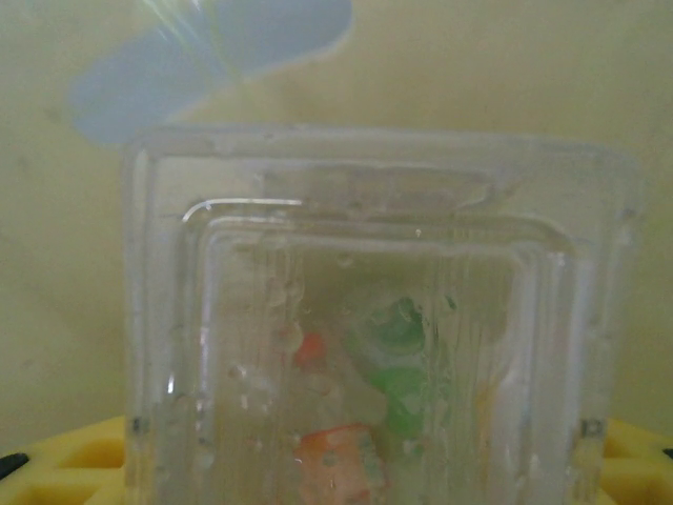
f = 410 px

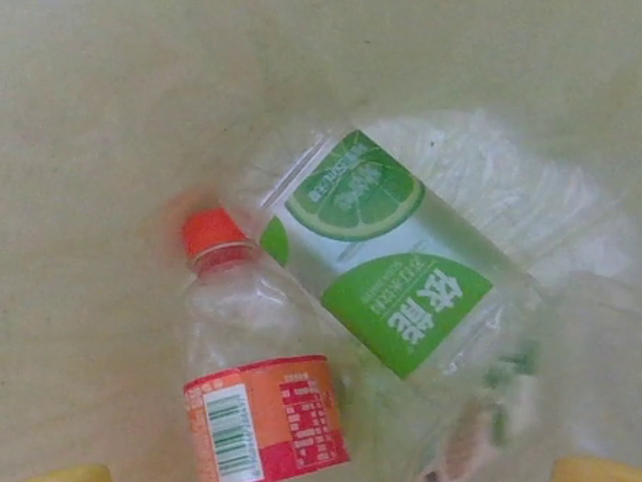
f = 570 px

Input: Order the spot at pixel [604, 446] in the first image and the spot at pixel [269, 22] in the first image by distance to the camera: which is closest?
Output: The spot at pixel [604, 446] in the first image.
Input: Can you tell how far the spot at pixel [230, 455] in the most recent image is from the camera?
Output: Its depth is about 195 millimeters.
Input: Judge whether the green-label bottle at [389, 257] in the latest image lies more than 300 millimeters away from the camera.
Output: no
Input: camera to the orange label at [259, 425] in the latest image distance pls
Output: I'd estimate 197 millimeters.
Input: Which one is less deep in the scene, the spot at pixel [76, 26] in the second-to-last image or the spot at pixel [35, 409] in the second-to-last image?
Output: Pretty sure it's the spot at pixel [76, 26] in the second-to-last image.
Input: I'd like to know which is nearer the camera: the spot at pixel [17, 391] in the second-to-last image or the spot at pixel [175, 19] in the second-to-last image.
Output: Looks like the spot at pixel [175, 19] in the second-to-last image.
